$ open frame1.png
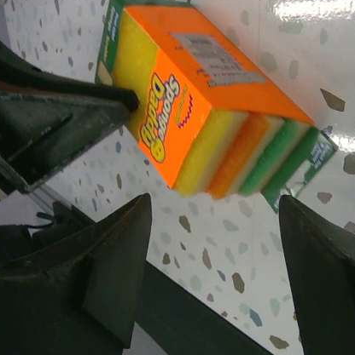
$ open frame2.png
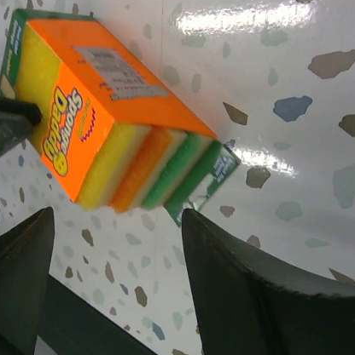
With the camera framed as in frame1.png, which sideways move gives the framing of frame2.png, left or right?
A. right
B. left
A. right
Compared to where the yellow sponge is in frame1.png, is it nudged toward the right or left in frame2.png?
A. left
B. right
A. left
